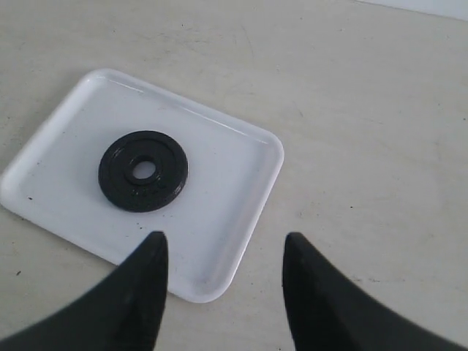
[request] in this photo, which way does the white tray seen at (49, 186) have to slide to end up at the black disc: right or left?
[reply] Right
[request] Say the robot moves its gripper 15 cm forward in the direction it's pointing. Would the fingertips end up short of where they'd be level with the white tray seen at (49, 186)? (Y/N)
[reply] Y
